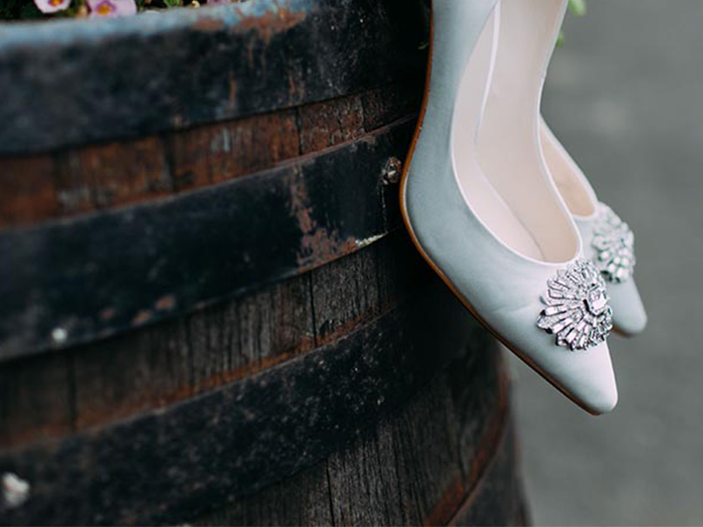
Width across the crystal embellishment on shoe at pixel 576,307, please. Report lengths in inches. 1.3 in
